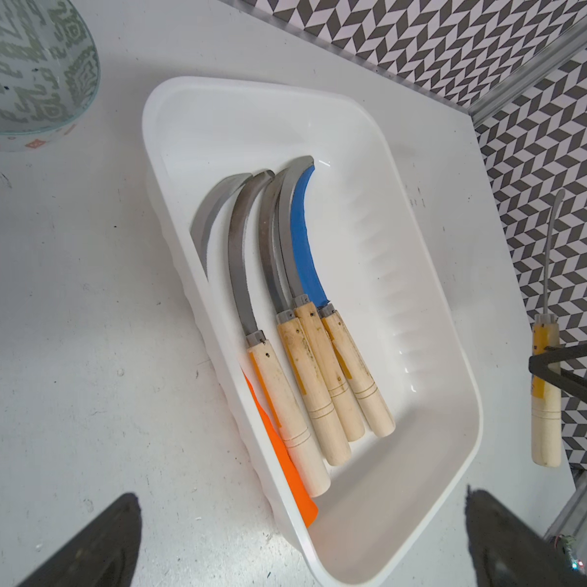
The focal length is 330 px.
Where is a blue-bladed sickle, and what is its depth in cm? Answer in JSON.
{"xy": [355, 370], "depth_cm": 33.3}
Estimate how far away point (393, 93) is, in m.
0.547
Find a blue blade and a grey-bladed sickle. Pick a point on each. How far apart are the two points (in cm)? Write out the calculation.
Blue blade: at (297, 214), depth ≈ 34.4 cm
Grey-bladed sickle: at (225, 188), depth ≈ 31.2 cm
Offset across the image ≈ 7.1 cm
Depth offset = 34.4 - 31.2 = 3.2 cm
Straight-line distance = √(offset across the image² + depth offset²) = √(7.1² + 3.2²) = 7.8 cm
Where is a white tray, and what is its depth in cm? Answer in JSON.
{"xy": [218, 127], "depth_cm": 28.6}
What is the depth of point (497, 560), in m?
0.076
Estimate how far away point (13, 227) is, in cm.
21.4
